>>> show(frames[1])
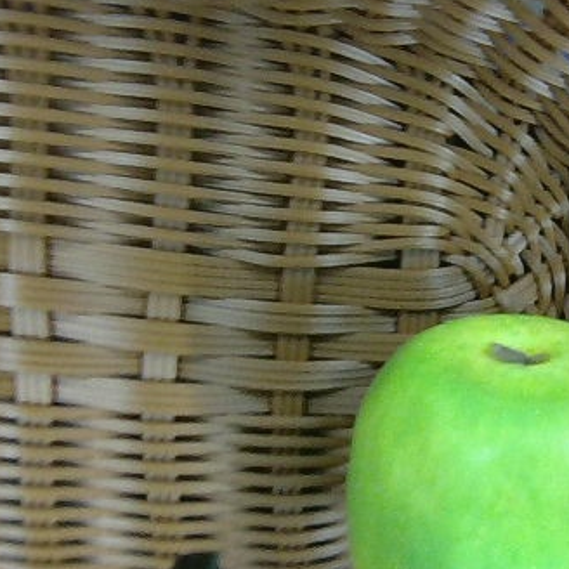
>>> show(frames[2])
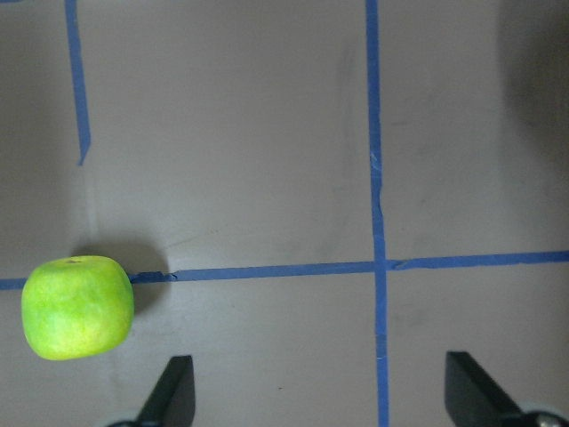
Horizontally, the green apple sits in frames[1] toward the right.
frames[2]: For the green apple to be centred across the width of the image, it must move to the right.
